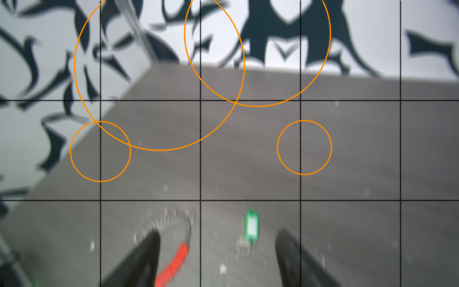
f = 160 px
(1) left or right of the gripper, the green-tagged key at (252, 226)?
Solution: Right
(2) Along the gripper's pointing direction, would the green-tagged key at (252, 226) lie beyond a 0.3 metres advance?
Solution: No
